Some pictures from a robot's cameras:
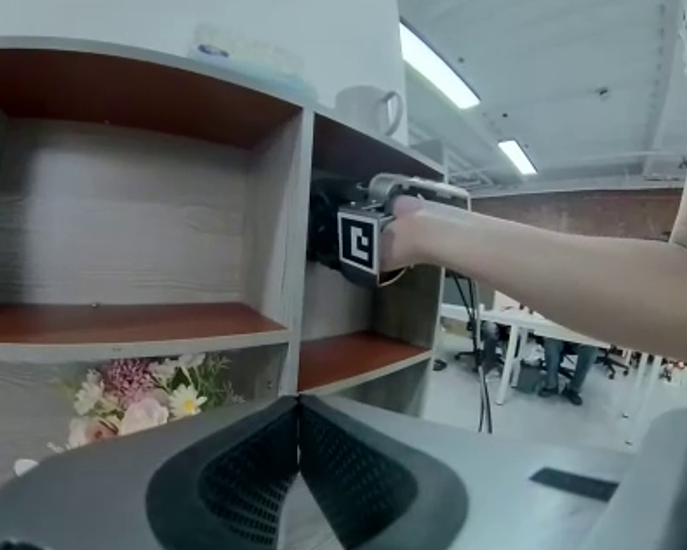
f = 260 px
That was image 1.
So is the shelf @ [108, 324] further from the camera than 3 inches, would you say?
yes
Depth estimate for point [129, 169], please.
about 8.5 inches
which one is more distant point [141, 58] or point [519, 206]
point [519, 206]
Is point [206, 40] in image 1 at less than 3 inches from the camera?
no
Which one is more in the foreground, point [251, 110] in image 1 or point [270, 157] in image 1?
point [251, 110] in image 1
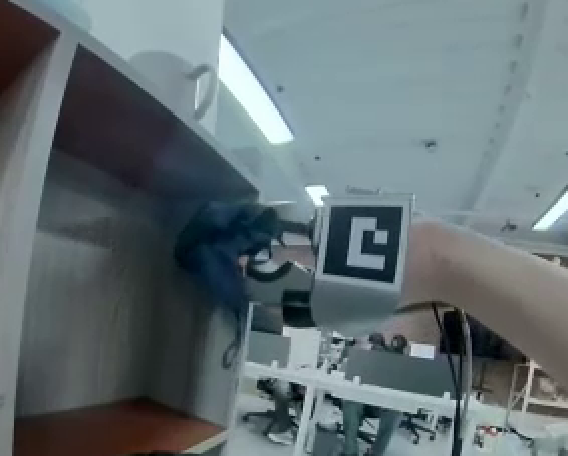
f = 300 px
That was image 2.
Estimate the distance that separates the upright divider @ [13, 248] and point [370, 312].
about 7.5 inches
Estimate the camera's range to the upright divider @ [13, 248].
about 3.8 inches
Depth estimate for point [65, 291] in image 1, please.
about 7.2 inches
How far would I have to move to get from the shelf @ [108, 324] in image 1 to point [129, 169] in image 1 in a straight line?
about 6.8 inches
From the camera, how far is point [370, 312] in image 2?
about 7.1 inches
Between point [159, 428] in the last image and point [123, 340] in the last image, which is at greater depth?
point [123, 340] in the last image
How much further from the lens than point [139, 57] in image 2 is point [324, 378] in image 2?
about 75.0 inches
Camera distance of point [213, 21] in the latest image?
about 22.9 inches
